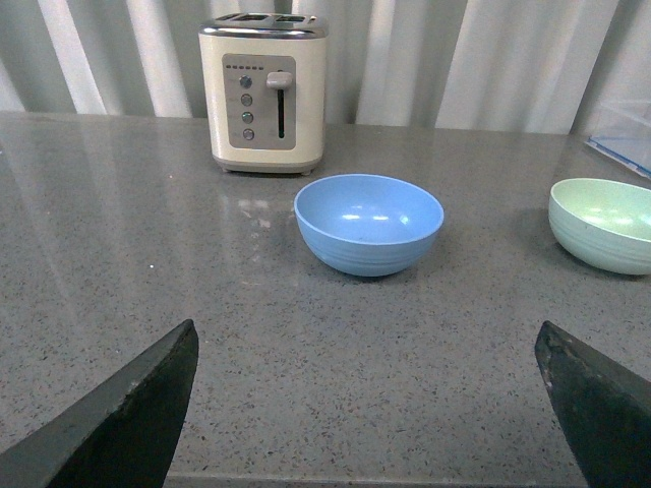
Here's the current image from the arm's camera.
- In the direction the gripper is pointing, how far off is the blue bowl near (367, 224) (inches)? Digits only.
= 12.3
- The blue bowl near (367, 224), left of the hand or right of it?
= right
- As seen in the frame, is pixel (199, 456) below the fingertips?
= yes
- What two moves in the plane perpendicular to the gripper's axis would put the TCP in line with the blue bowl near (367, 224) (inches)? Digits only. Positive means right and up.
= (1.4, -4.9)
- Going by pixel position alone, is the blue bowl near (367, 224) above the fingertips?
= yes
